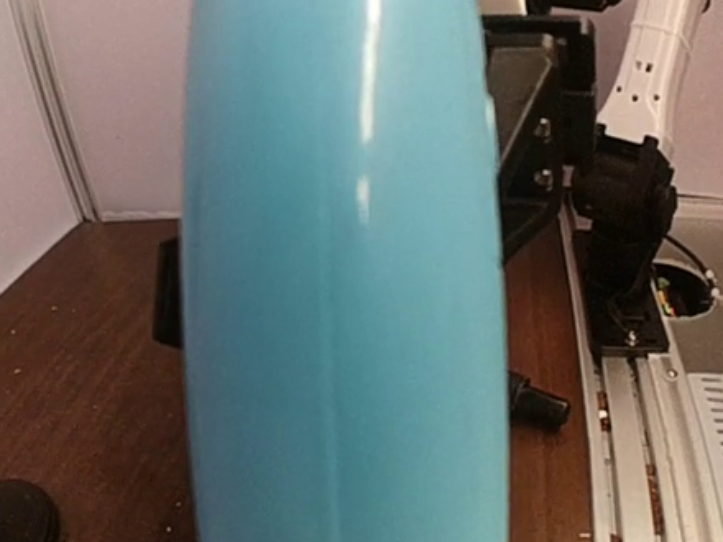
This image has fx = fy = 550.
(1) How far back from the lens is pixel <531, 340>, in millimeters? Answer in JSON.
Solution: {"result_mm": 458}
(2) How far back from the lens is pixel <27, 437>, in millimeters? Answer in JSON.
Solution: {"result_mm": 416}
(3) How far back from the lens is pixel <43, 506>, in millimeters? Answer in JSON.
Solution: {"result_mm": 335}
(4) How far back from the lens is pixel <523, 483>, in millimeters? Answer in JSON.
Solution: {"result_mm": 338}
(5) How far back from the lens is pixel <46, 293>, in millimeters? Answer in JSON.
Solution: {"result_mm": 633}
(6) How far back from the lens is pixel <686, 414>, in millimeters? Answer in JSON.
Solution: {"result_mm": 356}
